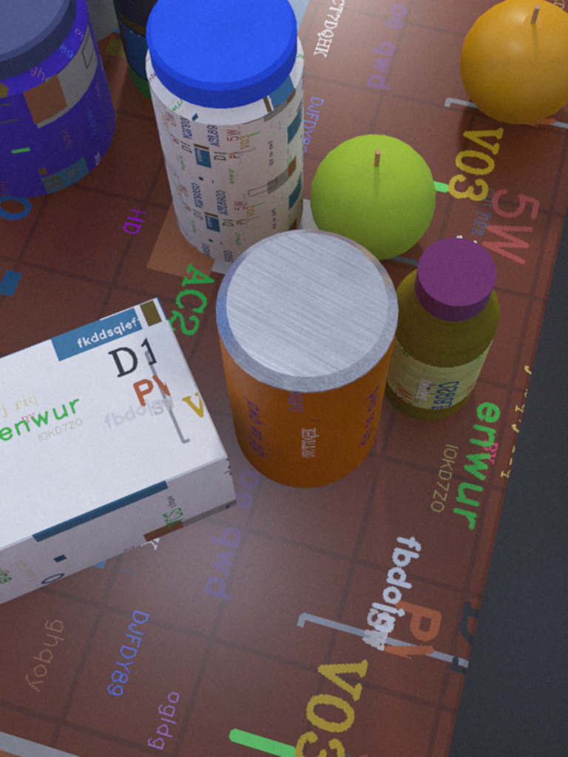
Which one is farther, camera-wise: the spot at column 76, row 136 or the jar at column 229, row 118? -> the spot at column 76, row 136
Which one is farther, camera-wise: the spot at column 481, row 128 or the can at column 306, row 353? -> the spot at column 481, row 128
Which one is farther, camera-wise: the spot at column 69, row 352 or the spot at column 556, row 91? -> the spot at column 556, row 91
